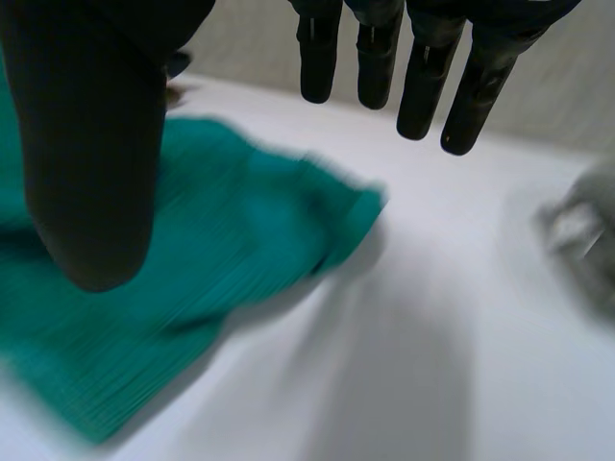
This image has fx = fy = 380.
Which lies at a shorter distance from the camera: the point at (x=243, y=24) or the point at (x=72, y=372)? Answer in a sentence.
The nearer to the camera, of the point at (x=243, y=24) and the point at (x=72, y=372), is the point at (x=72, y=372).
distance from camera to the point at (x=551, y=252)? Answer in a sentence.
The camera sees the point at (x=551, y=252) at a depth of 12.2 inches.
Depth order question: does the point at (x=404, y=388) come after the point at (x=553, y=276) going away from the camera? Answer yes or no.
no
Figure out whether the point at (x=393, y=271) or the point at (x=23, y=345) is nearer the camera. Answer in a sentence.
Depth-wise, of the point at (x=23, y=345) and the point at (x=393, y=271), the nearer is the point at (x=23, y=345).
